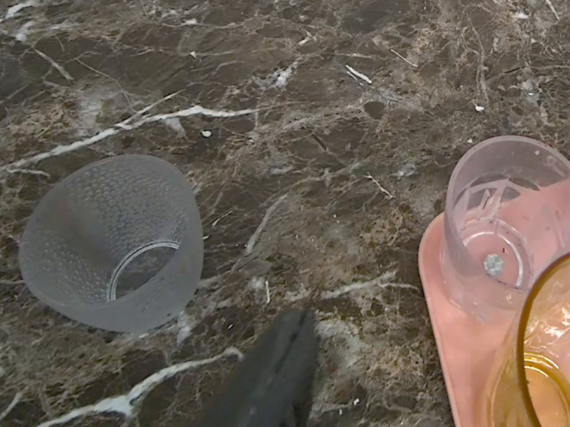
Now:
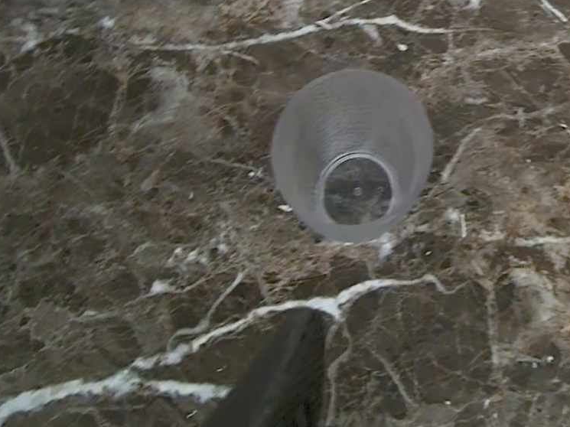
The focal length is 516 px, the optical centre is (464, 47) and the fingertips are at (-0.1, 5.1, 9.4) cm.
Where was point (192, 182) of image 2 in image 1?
out of view
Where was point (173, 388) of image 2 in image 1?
out of view
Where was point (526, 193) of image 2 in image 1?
[333, 247]
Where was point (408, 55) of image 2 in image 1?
[213, 140]
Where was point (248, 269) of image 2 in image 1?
[27, 387]
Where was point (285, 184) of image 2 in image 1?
[48, 290]
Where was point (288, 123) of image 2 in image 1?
[41, 227]
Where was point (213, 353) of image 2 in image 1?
out of view
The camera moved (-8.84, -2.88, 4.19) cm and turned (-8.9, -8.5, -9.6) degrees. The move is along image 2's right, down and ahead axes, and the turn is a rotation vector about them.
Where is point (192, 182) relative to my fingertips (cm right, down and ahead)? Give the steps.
Match in image 1: out of view, so can't triangulate
Depth by eye ≈ 29.5 cm
Right of the camera ≈ -15.6 cm
Down from the camera ≈ 7.2 cm
Offset = (right, down, depth) - fingertips = (-15.6, 7.2, 29.5) - (-0.1, 5.1, 9.4) = (-15.5, 2.1, 20.1) cm
Between the fingers? no
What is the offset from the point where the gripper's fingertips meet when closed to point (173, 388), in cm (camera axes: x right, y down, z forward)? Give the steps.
Match in image 1: out of view, so can't triangulate
Depth by eye ≈ 25.0 cm
Right of the camera ≈ -14.1 cm
Down from the camera ≈ 15.5 cm
Offset = (right, down, depth) - fingertips = (-14.1, 15.5, 25.0) - (-0.1, 5.1, 9.4) = (-14.0, 10.4, 15.6) cm
Between the fingers? no
